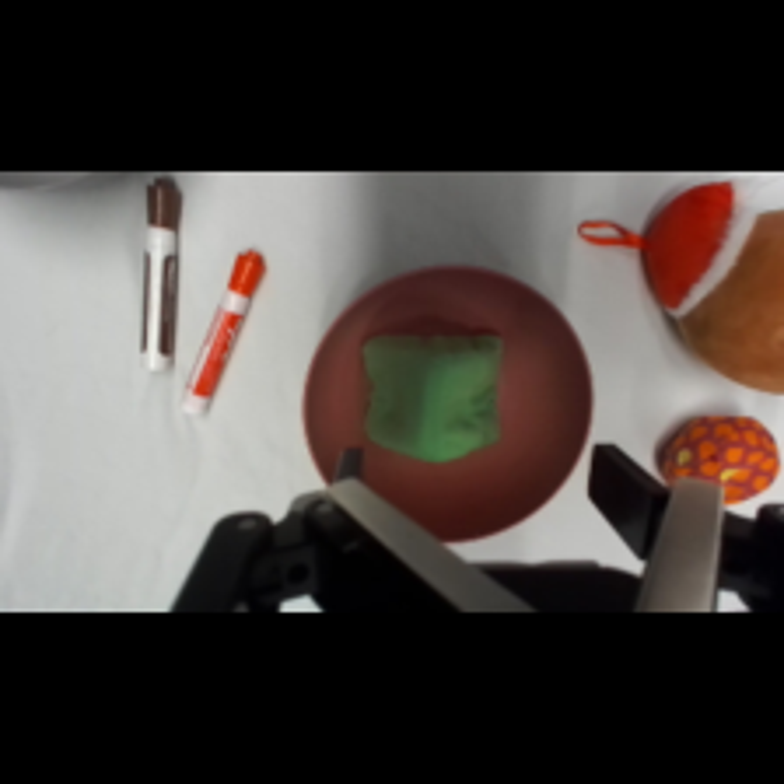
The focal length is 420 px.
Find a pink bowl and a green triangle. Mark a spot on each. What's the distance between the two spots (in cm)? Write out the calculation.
Pink bowl: at (544, 358), depth ≈ 27.6 cm
Green triangle: at (435, 397), depth ≈ 26.9 cm
Offset in the image plane ≈ 7.6 cm
Depth offset = 27.6 - 26.9 = 0.7 cm
Total distance = √(offset in the image plane² + depth offset²) = √(7.6² + 0.7²) = 7.6 cm
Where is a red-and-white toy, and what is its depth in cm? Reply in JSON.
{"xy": [698, 246], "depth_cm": 25.0}
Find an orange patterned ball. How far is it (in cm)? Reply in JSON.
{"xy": [719, 456], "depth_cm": 28.5}
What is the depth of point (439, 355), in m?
0.267
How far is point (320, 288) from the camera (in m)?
0.294
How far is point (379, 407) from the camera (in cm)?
28.6
